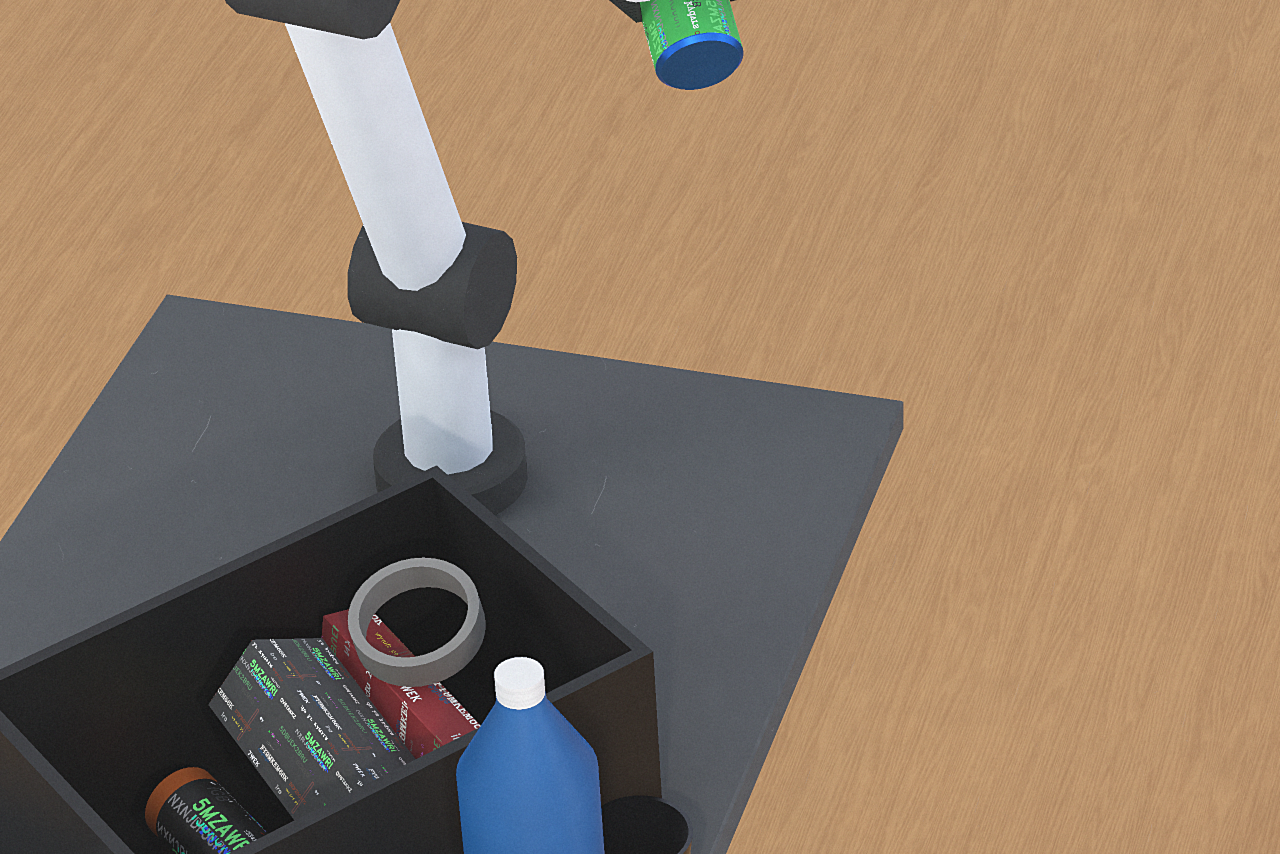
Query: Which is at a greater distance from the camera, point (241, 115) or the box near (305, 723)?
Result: point (241, 115)
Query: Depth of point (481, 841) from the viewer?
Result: 8.3 ft
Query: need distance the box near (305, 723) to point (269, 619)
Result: 0.4 ft
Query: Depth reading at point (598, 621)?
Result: 9.0 ft
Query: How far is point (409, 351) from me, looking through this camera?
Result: 9.9 ft
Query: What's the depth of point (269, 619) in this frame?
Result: 9.3 ft
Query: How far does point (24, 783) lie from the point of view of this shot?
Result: 8.8 ft
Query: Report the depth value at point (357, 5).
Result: 8.9 ft
